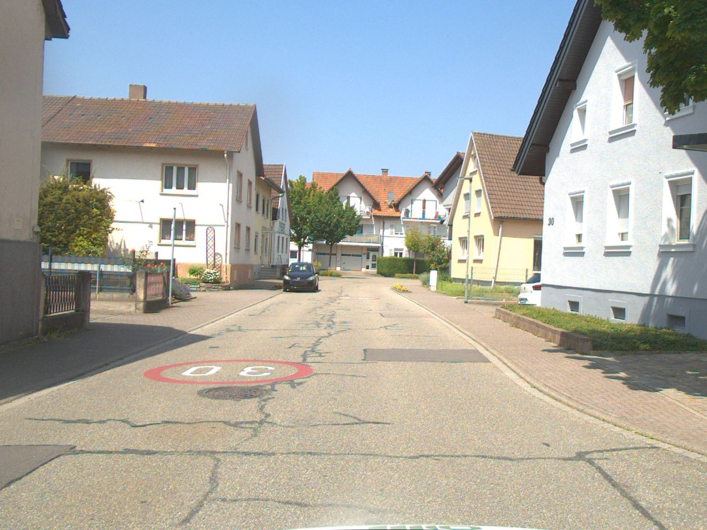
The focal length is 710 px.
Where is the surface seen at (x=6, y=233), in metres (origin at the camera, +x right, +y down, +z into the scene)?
(-5.47, -0.47, 11.53)

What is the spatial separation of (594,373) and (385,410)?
396cm

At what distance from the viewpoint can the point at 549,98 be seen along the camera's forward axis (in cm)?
1975

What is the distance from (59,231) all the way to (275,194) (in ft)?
89.5

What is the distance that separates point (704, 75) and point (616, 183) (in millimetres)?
9640

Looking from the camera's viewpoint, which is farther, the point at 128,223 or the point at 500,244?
the point at 500,244

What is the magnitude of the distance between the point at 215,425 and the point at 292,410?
0.91m

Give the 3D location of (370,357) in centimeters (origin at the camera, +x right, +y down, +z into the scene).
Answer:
(29, 146, 1188)

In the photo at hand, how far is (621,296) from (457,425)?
36.9ft

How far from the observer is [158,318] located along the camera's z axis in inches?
714

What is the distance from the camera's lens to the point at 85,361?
35.8 ft

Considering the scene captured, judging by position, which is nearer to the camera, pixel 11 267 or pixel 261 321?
pixel 11 267

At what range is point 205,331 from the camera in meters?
16.2

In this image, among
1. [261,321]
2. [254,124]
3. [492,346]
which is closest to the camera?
[492,346]

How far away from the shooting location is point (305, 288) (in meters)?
36.6

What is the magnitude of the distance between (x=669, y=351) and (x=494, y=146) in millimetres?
33756

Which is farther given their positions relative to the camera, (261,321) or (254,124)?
(254,124)

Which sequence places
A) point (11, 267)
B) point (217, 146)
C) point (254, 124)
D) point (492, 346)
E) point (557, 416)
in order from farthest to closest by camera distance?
point (254, 124), point (217, 146), point (492, 346), point (11, 267), point (557, 416)

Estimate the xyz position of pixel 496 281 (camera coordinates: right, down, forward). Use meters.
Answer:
(8.38, 0.91, 41.31)

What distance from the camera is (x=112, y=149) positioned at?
34383 millimetres

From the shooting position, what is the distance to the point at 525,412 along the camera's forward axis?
743 centimetres

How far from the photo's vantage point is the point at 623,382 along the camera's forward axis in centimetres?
932

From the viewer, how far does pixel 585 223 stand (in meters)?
18.6
